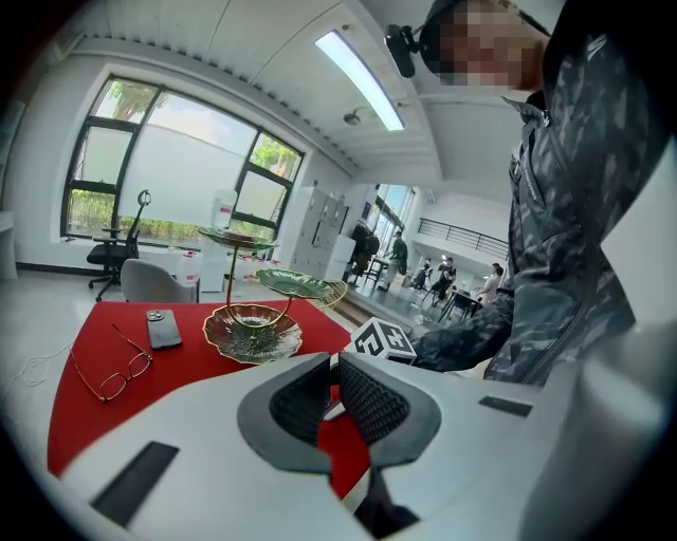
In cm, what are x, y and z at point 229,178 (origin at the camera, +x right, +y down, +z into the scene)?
(-170.8, -152.0, 203.3)

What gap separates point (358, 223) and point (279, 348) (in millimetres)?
4046

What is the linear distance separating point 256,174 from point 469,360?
320.7 cm

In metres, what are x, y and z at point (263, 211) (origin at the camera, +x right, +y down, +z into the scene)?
(-1.339, -1.138, 2.687)

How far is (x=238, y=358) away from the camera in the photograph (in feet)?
0.89

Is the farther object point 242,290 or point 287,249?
point 287,249

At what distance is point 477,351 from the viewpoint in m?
0.21

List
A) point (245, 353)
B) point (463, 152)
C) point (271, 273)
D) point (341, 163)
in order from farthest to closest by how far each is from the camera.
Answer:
point (341, 163) → point (463, 152) → point (271, 273) → point (245, 353)

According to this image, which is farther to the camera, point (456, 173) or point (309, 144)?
point (309, 144)

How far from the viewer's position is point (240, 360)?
0.27m

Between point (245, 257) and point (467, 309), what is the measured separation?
15.542 feet

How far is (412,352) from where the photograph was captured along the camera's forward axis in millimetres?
207

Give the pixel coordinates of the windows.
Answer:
[159, 174]

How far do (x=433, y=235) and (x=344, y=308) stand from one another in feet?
17.55

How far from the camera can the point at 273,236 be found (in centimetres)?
298.7

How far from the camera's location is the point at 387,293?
13.719 feet

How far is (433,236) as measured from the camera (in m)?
5.85

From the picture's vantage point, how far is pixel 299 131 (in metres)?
2.11

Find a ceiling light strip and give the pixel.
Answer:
(360, 75)
